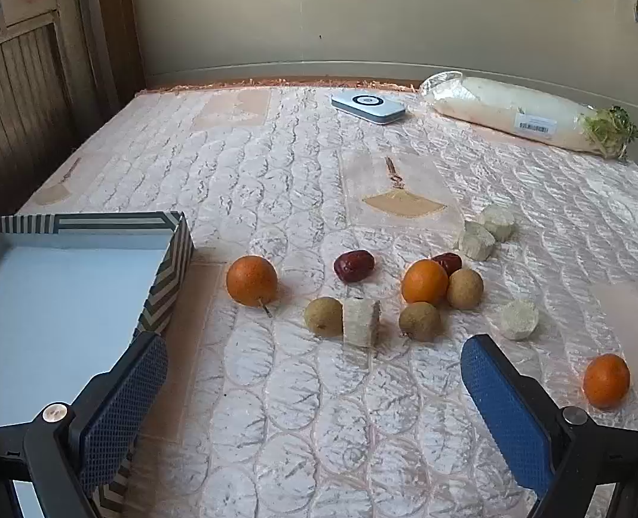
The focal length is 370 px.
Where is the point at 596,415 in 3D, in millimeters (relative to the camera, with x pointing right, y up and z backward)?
(175, -101, -169)

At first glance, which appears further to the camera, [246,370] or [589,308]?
[589,308]

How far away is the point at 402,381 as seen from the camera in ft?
0.661

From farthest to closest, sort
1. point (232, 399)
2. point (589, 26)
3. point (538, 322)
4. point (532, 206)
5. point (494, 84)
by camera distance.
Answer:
point (589, 26), point (494, 84), point (532, 206), point (538, 322), point (232, 399)

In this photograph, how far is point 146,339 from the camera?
102 millimetres

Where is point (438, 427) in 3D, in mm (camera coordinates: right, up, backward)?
(65, -92, -179)

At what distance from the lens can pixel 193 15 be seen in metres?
0.633

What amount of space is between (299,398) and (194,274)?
0.403ft

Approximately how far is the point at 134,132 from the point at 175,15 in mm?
394

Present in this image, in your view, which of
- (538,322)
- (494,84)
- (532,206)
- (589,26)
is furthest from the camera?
(589,26)

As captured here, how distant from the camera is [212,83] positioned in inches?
22.88

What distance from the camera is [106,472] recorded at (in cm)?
6.6

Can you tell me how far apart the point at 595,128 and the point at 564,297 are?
303 millimetres

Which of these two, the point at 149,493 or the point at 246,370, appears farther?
the point at 246,370

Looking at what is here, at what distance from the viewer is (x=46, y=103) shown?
46.5 cm

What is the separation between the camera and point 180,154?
39.7 centimetres

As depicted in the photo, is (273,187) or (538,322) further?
(273,187)

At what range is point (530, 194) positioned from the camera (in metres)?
0.341

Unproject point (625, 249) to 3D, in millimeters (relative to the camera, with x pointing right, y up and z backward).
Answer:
(310, 5, -277)

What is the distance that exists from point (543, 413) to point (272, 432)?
14.4cm

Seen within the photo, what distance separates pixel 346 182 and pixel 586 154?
377 mm

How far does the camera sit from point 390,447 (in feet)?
0.566

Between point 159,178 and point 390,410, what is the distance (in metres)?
0.318
